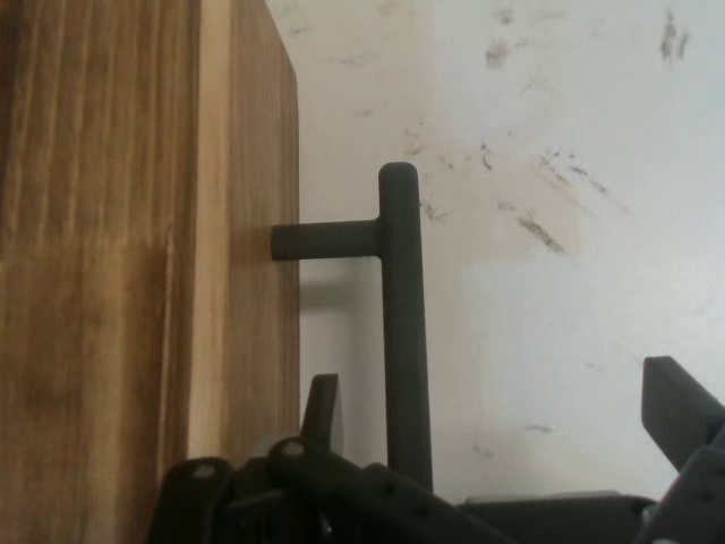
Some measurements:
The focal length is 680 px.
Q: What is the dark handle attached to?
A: It is attached to the side of the brown wooden panel.
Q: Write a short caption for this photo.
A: A robot gripper reaches toward a dark bar handle on a piece of wooden furniture.
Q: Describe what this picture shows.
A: A close view shows a dark handle sticking out from a brown wooden panel, with black gripper parts along the bottom and a scuffed white surface behind.
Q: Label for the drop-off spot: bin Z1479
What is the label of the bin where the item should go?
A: The item should go in bin Z1479.
Q: Which is at a greater distance from the camera, the point at (x=391, y=523) or the handle bar at (x=403, y=328)?
A: the handle bar at (x=403, y=328)
